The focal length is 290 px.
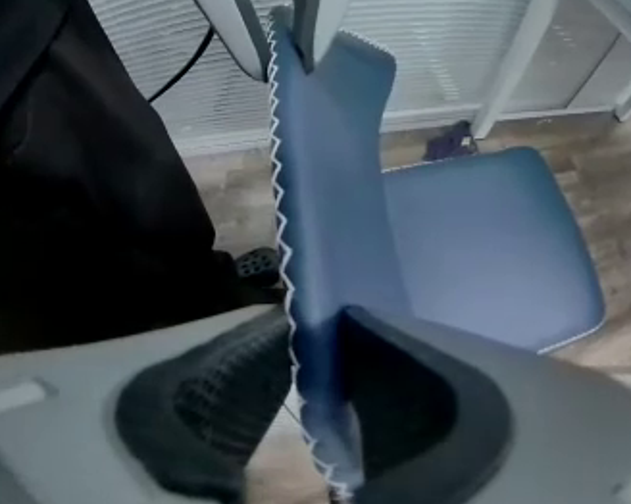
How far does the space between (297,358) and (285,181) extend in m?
0.072

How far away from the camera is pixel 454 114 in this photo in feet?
3.221

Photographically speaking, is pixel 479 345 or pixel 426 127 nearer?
pixel 479 345

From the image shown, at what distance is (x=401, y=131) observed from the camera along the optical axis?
1059 millimetres

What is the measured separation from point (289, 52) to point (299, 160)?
0.220ft

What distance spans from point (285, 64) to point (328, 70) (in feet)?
0.149

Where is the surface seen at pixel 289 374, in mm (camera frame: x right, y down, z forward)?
(-10, 49, 119)

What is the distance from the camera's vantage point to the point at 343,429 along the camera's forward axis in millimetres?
116

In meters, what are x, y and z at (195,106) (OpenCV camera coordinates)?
(-0.415, -0.467, 0.848)

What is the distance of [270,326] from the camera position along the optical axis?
0.354 feet

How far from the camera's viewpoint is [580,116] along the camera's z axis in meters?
1.021

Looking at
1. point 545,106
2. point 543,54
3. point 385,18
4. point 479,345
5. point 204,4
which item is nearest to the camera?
point 479,345

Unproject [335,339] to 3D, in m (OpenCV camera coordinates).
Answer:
(0.008, 0.035, 0.119)

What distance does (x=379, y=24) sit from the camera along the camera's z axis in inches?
23.17

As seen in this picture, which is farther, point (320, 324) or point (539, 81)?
point (539, 81)

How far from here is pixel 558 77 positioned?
0.799 m

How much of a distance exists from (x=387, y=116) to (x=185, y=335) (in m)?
1.076

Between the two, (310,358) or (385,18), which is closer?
(310,358)

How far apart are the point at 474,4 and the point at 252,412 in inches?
36.26

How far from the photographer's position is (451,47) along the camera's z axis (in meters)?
0.666

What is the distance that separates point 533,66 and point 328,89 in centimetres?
111.5

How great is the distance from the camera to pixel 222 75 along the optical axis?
728mm

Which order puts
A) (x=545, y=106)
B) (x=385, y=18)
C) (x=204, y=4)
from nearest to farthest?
(x=204, y=4), (x=385, y=18), (x=545, y=106)
